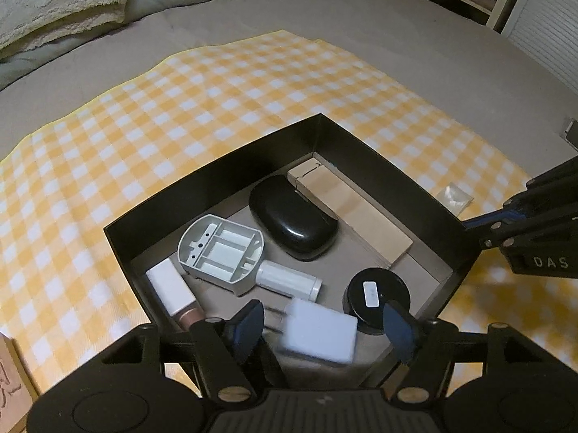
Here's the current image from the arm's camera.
Operator: Quick one: depth of the small wooden block at pixel (321,186)?
Robot: 26.8 cm
Operator: From the image, estimate how long the small wooden block at pixel (321,186) really is.
Robot: 11.3 cm
Operator: Could you tell me how long the white charger block at pixel (319,332) is in the real world?
Robot: 4.9 cm
Operator: Give your best guess for how wide the white charger block at pixel (319,332) is.
Robot: 3.4 cm
